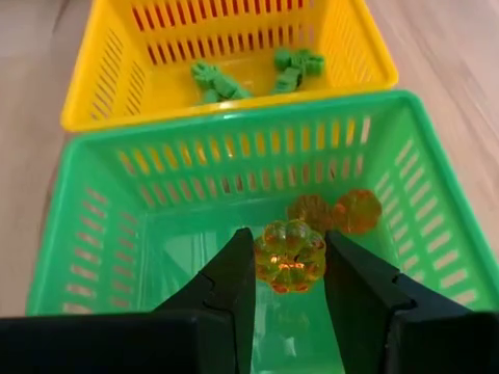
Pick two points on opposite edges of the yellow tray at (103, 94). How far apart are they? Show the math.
Physical span ≈ 15.2 cm
Opposite edges: (75, 67), (376, 26)
Apparent span = sqrt((376 - 75)^2 + (67 - 26)^2) = 304 px
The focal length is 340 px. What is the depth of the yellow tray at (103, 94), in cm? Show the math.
Depth = focal length * physical span / apparent span = 340 * 15.2 / 304 = 17.0 cm
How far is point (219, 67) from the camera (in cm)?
23.9
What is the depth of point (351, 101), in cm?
14.4
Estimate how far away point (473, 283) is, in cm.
11.0
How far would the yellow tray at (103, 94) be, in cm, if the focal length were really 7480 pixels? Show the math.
Depth = focal length * physical span / apparent span = 7480 * 15.2 / 304 = 374.0 cm
